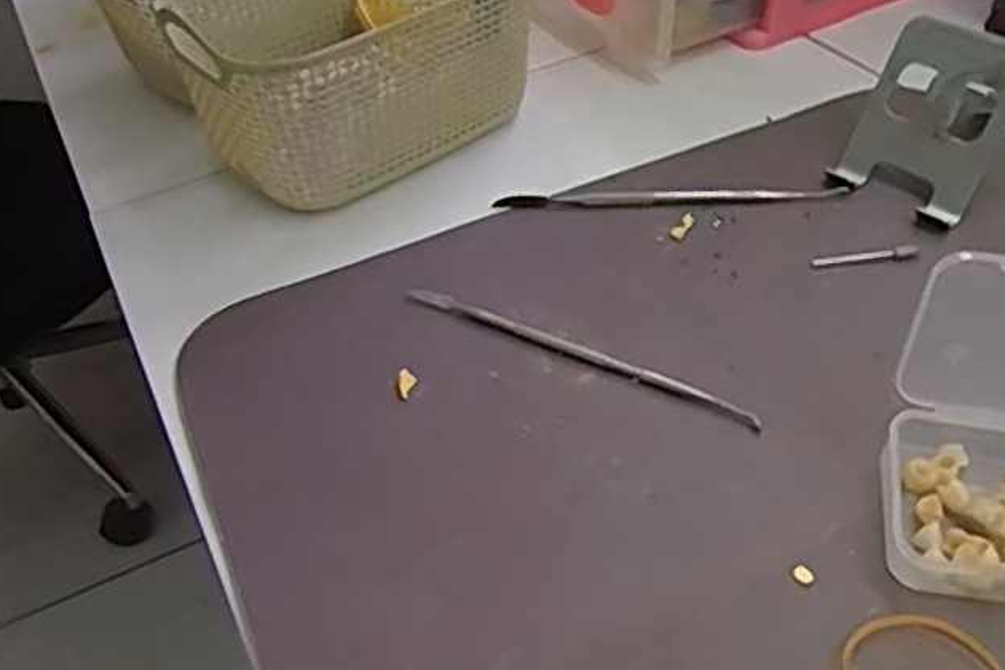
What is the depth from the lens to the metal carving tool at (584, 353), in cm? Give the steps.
Opposite edges: (411, 290), (762, 422)
Physical size parallel to the image plane ~ 14.1 cm
Size in the image = sqrt((762 - 411)**2 + (422 - 290)**2) = 375 px
Focal length ~ 950 px
Distance = focal length * physical size / size in the image = 950 * 14.1 / 375 = 35.7 cm
